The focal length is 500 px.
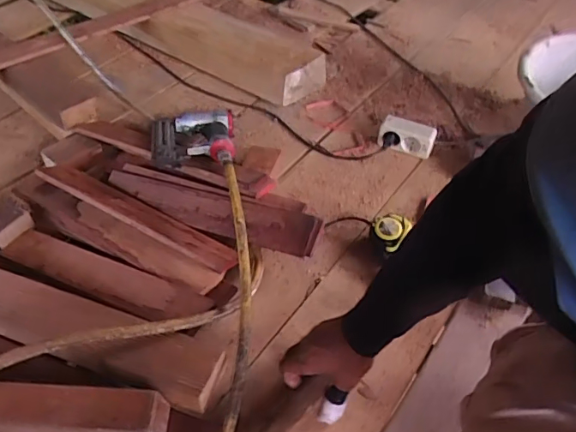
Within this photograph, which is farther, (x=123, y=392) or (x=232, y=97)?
(x=232, y=97)

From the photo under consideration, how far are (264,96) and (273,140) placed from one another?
158 millimetres

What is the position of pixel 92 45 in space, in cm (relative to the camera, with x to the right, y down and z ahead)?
(-48.4, -42.1, 122.8)

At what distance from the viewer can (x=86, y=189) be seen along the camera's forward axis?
0.853 meters

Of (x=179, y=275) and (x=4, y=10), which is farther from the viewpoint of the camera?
(x=4, y=10)

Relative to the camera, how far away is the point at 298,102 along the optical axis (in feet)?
3.733

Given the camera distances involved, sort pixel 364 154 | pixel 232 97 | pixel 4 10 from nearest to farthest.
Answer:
1. pixel 364 154
2. pixel 232 97
3. pixel 4 10

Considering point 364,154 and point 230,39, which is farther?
point 230,39

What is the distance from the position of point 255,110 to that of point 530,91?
0.554 meters

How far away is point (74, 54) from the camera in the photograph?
3.692ft

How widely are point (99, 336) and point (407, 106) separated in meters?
0.856

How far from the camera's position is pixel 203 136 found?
38.48 inches

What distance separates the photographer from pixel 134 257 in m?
0.765

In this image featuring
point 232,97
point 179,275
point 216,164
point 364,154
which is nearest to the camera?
point 179,275

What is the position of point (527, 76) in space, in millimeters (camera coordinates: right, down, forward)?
(440, -256, 912)

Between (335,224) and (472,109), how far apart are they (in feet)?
1.755

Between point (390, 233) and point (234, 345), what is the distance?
307mm

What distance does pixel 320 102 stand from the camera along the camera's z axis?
113.4cm

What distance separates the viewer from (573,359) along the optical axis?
28.6 centimetres

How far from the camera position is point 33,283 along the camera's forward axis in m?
0.679

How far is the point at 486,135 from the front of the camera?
3.440 feet

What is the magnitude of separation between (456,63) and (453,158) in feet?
1.372

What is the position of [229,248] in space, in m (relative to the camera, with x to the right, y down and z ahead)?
(-0.094, 0.052, 0.799)
